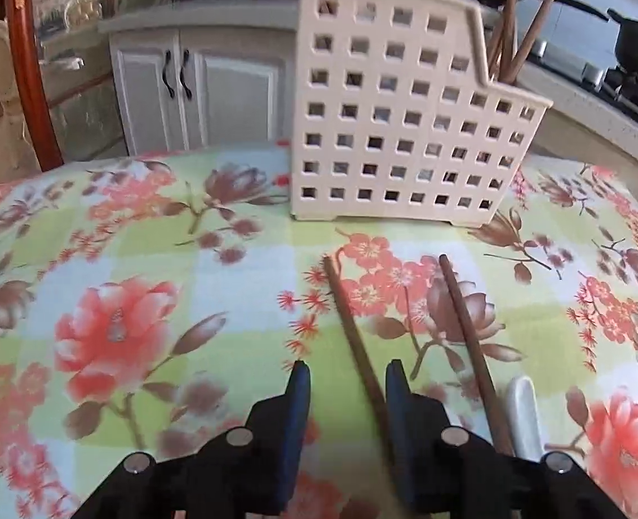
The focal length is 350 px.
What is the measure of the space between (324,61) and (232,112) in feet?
2.06

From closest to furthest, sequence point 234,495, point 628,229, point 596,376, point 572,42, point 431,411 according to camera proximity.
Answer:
point 234,495 → point 431,411 → point 596,376 → point 628,229 → point 572,42

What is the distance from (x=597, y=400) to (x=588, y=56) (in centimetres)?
97.1

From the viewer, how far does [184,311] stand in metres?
0.17

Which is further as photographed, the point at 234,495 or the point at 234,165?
the point at 234,165

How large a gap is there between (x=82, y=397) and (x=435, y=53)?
0.23 m

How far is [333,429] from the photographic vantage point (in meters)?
0.13

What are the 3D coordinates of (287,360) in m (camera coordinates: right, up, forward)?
(-0.015, -0.046, 0.154)

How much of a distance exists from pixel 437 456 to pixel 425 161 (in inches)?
6.35

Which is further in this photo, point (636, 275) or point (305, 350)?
point (636, 275)

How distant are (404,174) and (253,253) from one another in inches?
3.87

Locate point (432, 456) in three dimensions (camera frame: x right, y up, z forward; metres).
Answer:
(0.025, -0.044, 0.066)

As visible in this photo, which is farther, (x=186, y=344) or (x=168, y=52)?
(x=168, y=52)

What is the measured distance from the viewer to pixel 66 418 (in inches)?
4.74

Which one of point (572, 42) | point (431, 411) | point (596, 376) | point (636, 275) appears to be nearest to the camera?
point (431, 411)

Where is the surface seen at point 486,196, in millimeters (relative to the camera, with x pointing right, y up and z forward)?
(108, 43, 206)

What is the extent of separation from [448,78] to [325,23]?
6.6 centimetres

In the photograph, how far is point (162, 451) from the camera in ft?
0.39

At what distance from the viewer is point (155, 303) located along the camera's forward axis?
17.0 cm

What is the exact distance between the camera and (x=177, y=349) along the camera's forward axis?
0.503 feet

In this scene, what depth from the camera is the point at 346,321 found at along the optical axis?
17.0 centimetres

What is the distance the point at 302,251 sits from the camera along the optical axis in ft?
0.67

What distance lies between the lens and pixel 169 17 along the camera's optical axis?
1.884 feet
